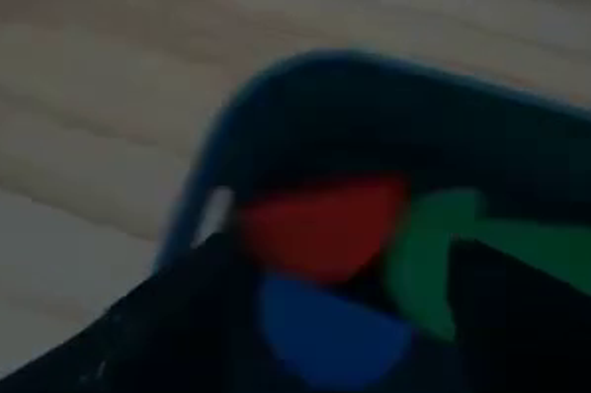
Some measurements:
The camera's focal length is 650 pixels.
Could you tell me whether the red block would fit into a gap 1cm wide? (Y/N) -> N
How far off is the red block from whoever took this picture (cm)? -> approximately 16.1cm
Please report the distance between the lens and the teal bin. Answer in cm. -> approximately 14.6cm
